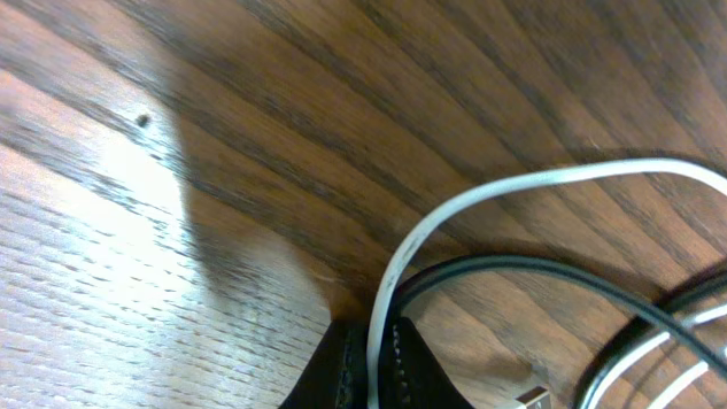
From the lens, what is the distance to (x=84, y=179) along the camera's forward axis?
2.73 inches

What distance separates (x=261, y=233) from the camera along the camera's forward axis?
0.264 feet

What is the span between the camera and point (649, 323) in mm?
117

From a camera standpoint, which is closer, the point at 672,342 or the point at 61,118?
the point at 61,118

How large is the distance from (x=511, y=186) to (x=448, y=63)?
0.032 metres

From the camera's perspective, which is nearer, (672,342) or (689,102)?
(689,102)

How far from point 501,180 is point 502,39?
0.030 meters

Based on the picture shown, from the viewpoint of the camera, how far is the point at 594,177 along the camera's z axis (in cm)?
8.8

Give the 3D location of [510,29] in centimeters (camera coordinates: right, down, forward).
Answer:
(2.8, -3.3, 7.0)

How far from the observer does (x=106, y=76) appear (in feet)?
0.205

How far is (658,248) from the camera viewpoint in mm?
103

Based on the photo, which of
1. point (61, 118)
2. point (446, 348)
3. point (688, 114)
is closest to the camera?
point (61, 118)

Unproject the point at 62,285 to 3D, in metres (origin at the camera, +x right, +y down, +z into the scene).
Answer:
(-0.063, 0.017, 0.078)

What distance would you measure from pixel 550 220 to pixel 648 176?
27mm

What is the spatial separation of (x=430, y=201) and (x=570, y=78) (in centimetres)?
3.9

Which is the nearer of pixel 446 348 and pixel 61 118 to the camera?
pixel 61 118

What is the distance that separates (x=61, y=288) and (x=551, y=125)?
110 millimetres

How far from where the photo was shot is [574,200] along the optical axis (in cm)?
9.0

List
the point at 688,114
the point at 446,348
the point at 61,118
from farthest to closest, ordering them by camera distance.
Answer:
the point at 446,348 > the point at 688,114 > the point at 61,118

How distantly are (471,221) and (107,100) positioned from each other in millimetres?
77

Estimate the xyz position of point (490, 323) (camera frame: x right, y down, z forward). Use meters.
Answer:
(0.036, 0.034, 0.104)

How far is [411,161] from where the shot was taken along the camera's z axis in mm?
79

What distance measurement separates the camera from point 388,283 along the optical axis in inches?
3.55
